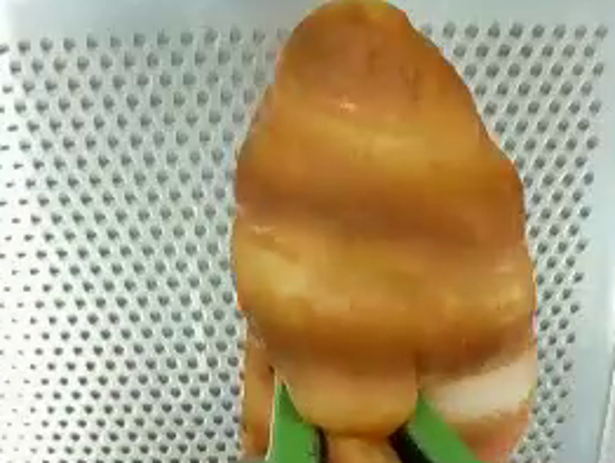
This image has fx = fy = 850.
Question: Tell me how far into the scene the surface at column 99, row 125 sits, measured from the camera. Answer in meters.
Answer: approximately 0.296 meters

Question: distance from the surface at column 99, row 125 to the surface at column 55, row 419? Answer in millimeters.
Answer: approximately 130 millimeters

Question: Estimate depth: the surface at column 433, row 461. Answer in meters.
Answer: approximately 0.116 meters

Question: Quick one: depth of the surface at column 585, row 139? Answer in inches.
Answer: approximately 12.0 inches

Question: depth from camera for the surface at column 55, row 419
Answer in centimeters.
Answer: approximately 34.2 centimeters

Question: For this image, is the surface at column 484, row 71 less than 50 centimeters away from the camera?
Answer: yep

